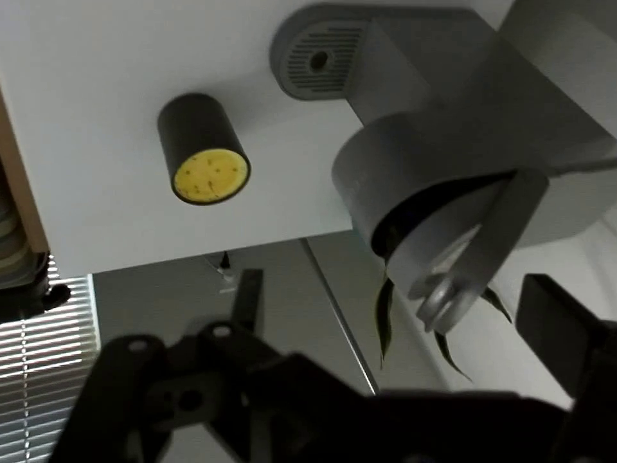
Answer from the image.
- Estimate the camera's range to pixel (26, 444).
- 39.7 inches.
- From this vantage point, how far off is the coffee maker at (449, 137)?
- 15.6 inches.
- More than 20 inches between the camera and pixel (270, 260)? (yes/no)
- Yes.
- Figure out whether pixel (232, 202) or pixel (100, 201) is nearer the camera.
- Pixel (100, 201).
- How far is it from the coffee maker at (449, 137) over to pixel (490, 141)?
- 1.5 inches.
